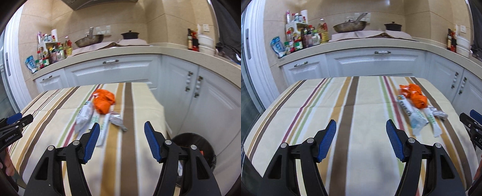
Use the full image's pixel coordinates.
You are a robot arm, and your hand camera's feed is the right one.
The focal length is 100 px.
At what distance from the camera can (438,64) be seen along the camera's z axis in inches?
21.23

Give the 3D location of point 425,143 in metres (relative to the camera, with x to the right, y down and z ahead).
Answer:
(0.142, 0.101, 0.166)

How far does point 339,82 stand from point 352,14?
982mm

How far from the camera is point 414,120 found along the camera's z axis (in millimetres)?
197

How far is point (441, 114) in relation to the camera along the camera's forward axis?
199 mm

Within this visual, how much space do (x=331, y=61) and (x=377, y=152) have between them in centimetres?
62.8

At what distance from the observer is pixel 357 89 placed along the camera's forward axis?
370 mm

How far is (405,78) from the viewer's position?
43.5 centimetres

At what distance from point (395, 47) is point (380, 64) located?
0.17 metres

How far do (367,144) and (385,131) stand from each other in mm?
52

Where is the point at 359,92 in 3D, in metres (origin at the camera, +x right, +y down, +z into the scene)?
(-0.006, -0.018, 0.347)

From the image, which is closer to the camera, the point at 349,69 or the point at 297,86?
the point at 297,86

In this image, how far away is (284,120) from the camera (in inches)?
9.60

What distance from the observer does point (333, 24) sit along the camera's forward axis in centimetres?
86.6

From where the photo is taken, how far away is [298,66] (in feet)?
1.85

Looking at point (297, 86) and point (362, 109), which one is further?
point (297, 86)

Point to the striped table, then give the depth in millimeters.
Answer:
(345,105), 294 millimeters

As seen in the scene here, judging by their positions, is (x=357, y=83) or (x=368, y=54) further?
(x=368, y=54)
